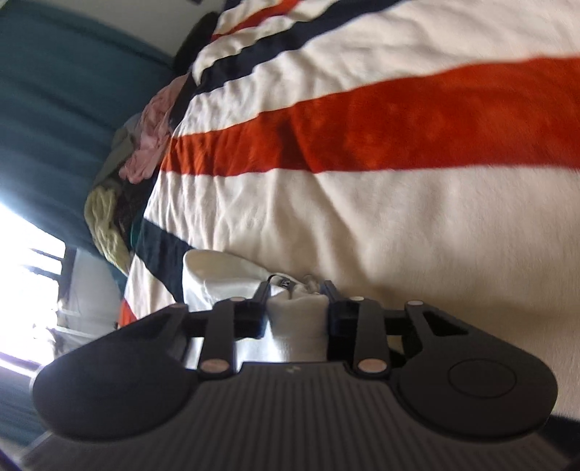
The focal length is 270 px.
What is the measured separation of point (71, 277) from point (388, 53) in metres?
1.998

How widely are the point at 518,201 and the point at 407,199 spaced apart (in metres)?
0.072

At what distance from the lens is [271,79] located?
0.343 m

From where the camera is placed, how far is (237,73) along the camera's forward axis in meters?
0.450

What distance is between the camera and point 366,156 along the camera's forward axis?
19.3 centimetres

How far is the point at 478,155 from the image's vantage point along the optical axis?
125mm

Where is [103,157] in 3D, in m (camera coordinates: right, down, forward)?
(-1.215, -0.434, 1.360)

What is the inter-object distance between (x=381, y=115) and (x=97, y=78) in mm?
1969

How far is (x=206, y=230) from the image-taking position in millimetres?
355

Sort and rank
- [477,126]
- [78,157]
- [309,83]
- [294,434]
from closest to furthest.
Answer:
[294,434], [477,126], [309,83], [78,157]

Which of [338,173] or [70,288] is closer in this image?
[338,173]

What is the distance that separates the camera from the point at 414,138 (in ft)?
0.538

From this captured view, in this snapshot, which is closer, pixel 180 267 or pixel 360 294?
pixel 360 294

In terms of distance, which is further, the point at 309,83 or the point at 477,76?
the point at 309,83

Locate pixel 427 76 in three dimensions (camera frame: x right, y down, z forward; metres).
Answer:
(0.100, -0.112, 0.163)

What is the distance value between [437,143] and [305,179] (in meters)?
0.120

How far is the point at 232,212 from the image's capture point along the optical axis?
31.4cm

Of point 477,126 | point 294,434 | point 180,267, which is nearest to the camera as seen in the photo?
point 294,434

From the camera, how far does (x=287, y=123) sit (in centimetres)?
28.1

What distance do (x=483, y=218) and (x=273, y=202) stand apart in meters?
0.183

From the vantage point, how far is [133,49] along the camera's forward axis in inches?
54.00

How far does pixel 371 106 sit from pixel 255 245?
165 mm

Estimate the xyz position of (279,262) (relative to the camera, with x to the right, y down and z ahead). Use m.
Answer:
(-0.013, 0.031, 0.227)
